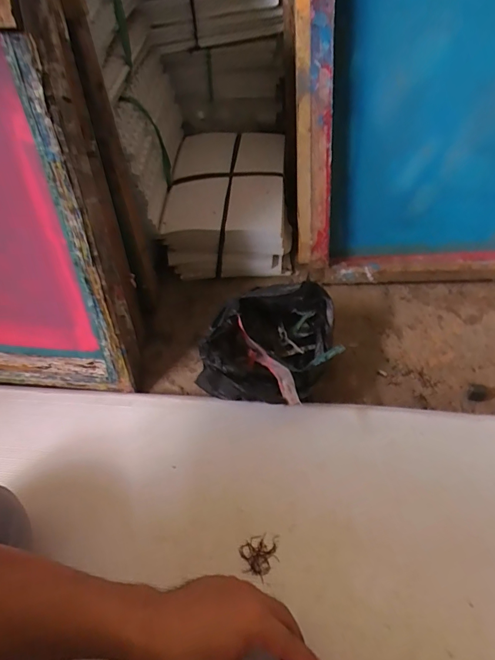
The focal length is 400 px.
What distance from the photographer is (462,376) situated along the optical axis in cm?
54.9

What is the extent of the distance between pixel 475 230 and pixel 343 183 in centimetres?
22.2

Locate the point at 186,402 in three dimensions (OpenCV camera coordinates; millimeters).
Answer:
(-83, 99, 545)

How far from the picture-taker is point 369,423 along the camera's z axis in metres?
0.49

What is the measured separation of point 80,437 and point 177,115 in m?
0.56

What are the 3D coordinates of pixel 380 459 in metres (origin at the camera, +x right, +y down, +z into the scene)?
(0.155, 0.151, 0.467)

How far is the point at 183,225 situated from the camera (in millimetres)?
628

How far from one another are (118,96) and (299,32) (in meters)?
0.25

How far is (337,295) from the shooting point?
640 mm

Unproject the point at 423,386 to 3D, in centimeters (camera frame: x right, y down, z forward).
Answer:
(24.2, 7.7, 54.9)

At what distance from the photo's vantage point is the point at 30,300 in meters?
0.55

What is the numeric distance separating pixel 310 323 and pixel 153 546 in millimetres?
341

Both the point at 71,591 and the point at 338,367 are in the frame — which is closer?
the point at 71,591

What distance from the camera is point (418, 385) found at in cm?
55.1

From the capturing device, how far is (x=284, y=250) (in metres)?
0.65

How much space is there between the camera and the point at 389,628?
389 millimetres

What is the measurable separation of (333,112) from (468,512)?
1.601ft

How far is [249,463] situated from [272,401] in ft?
0.27

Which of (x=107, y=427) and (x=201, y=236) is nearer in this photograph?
(x=107, y=427)

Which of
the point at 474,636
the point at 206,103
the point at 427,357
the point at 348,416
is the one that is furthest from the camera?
the point at 206,103

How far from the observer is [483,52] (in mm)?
479

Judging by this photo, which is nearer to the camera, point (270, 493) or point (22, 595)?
point (22, 595)

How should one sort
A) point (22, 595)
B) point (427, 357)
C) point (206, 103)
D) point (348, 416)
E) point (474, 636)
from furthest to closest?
point (206, 103) → point (427, 357) → point (348, 416) → point (474, 636) → point (22, 595)
